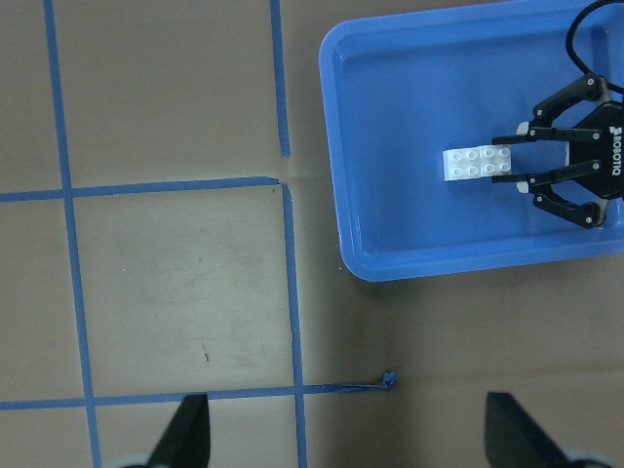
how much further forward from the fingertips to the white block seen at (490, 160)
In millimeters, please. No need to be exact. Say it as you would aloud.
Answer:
three hundred twenty-two millimetres
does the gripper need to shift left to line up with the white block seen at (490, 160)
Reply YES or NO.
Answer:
NO
